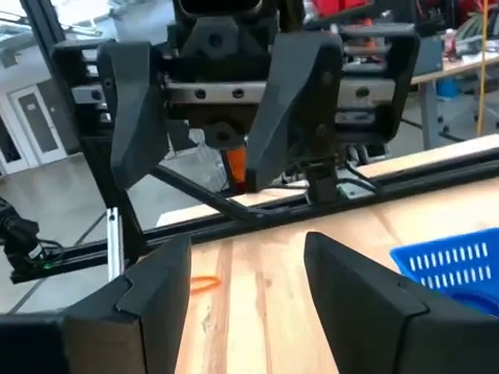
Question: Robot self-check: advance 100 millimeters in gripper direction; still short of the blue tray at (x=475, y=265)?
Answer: yes

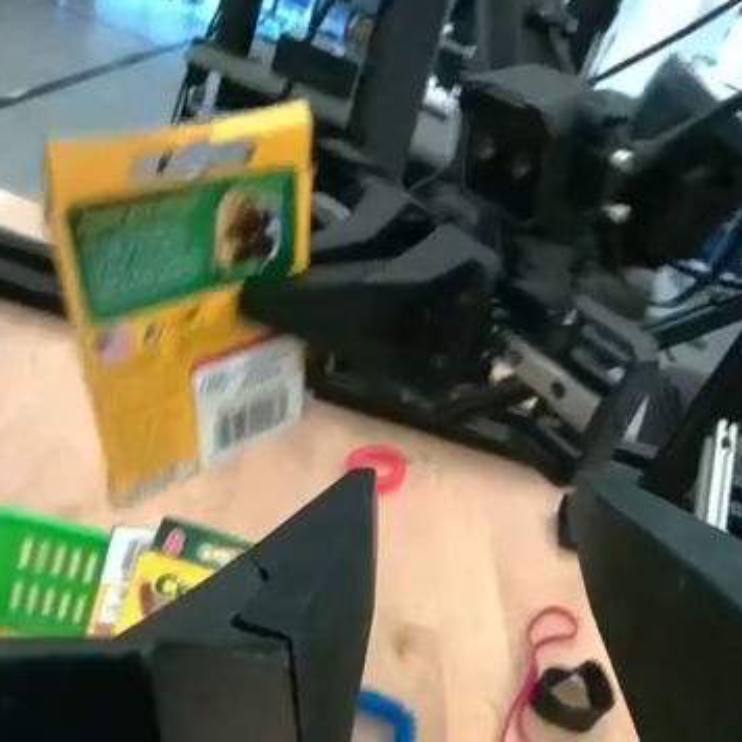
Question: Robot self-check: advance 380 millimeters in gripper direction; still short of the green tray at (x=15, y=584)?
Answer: no

